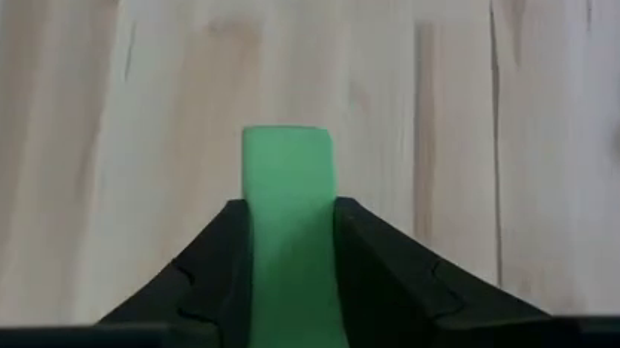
I need the actual distance from the light-green eraser block located at (290, 244) to the surface at (489, 299), not the on-screen one.
=> Around 39 millimeters
I need the actual distance from the surface at (199, 208) to the surface at (318, 92), not the on-screen one.
=> Around 92 millimeters
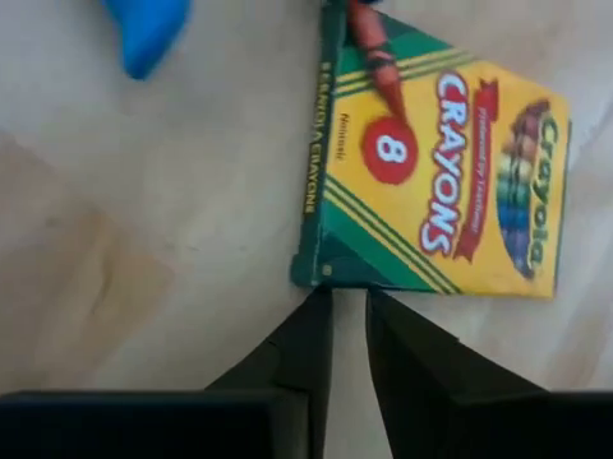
I need the actual distance from the surface at (493, 100) to the crayon box located at (436, 166), not the on-screen one.
=> Around 31 millimeters
I need the actual distance from the surface at (116, 370) to the surface at (431, 398), not the on-screen one.
=> Around 56 millimeters
